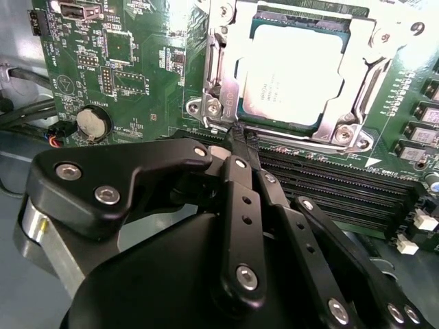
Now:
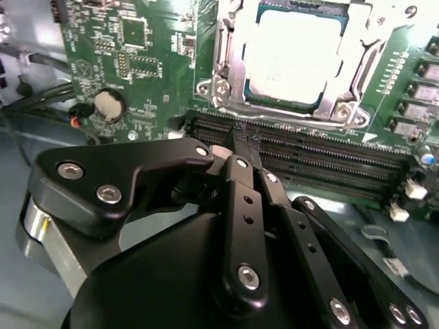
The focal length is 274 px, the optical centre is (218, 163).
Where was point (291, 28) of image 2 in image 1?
[288, 44]
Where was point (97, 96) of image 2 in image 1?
[79, 113]
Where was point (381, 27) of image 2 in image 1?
[385, 45]
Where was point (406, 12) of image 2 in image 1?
[412, 29]
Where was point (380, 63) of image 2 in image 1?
[384, 83]
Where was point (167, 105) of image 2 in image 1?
[155, 124]
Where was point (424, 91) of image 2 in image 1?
[433, 114]
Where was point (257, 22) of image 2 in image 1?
[251, 38]
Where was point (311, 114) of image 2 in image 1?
[310, 137]
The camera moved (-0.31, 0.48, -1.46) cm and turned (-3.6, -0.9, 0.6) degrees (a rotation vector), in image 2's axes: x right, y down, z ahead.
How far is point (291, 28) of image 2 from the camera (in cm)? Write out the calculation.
Match in image 1: (288, 44)
Lens distortion: small
Without the rotation = (288, 44) rotated by (3.6, 0.9, -0.6) degrees = (293, 22)
Shift in y = 22 - 28 = -6 px, too small to triangulate
Estimated depth ≈ 13.2 cm
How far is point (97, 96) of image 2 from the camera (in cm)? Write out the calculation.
Match in image 1: (79, 113)
Lens distortion: small
Without the rotation = (79, 113) rotated by (3.6, 0.9, -0.6) degrees = (82, 97)
Shift in x = 82 - 97 = -15 px
Pixels from centre = 82 - 218 = -136 px
Depth = (focal length * move right - pixels from centre * move ahead) / shift = (274 * (-0.31) - (-136) * (-1.46)) / (-15) = (-84.94 - 198.56) / (-15) = -283.5 / (-15) = 18.9 cm
